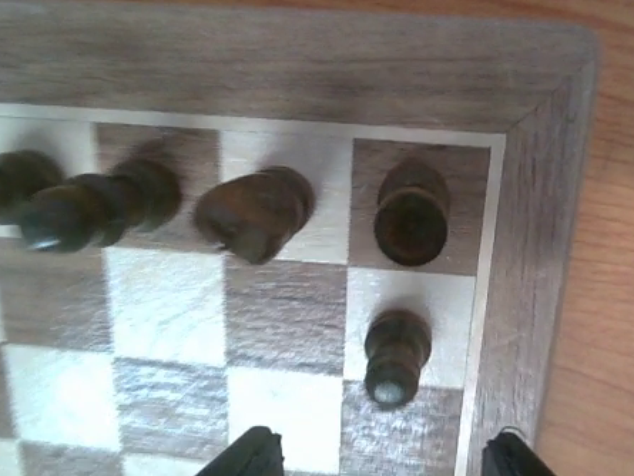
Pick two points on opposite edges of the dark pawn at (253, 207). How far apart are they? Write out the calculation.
Actual size ≈ 1.5 cm
Endpoints: (228, 182), (287, 240)
Size in pixels = √((287 - 228)² + (240 - 182)²) = 83 px
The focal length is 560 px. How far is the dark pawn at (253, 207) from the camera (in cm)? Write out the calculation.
Depth = focal length · actual size / size in pixels = 560 · 1.5 / 83 = 10.1 cm
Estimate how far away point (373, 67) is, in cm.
12.1
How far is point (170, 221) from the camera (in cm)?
13.5
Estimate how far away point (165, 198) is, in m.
0.127
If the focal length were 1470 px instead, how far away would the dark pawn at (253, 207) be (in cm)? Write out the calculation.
Depth = focal length · actual size / size in pixels = 1470 · 1.5 / 83 = 26.6 cm
